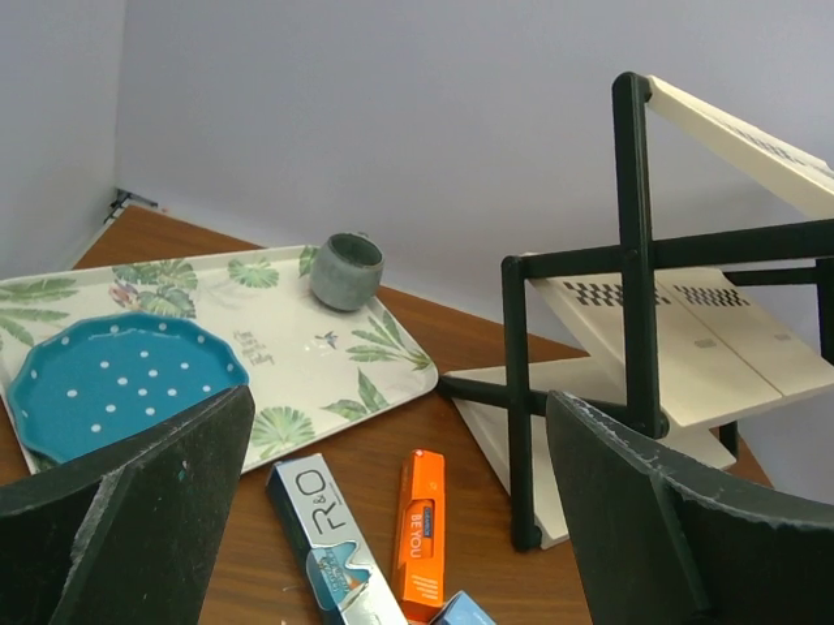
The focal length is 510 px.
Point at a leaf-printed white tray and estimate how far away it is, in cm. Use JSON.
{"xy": [329, 370], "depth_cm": 62.4}
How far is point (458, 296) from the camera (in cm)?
87.0
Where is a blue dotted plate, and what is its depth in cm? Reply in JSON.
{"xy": [117, 374], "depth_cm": 48.8}
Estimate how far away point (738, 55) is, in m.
0.67
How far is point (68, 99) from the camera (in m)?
0.54
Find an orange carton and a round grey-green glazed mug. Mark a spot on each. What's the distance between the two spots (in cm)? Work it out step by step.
Orange carton: at (421, 530), depth: about 48.9 cm
Round grey-green glazed mug: at (345, 274), depth: about 66.3 cm
Offset across the image: about 28.1 cm
Depth offset = 66.3 - 48.9 = 17.4 cm
Total distance = sqrt(offset across the image^2 + depth offset^2) = sqrt(28.1^2 + 17.4^2) = 33.1 cm
